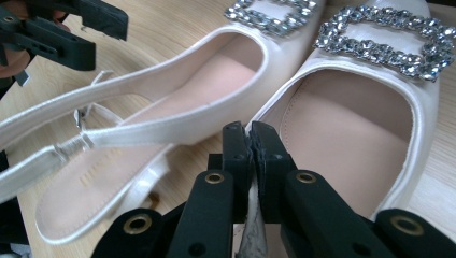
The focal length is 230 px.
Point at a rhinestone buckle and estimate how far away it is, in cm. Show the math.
Position in the image: (274, 27)
Edge pixels: (228, 18), (307, 18)
Size in the image = 307 − 228 = 79 px
Real size ≈ 5.1 cm
Depth = focal length × real size ÷ size in the image = 230 × 5.1 ÷ 79 = 14.8 cm
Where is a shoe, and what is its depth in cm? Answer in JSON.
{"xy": [208, 88], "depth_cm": 18.2}
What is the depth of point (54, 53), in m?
0.15
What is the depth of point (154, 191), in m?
0.19
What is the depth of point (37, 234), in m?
0.23
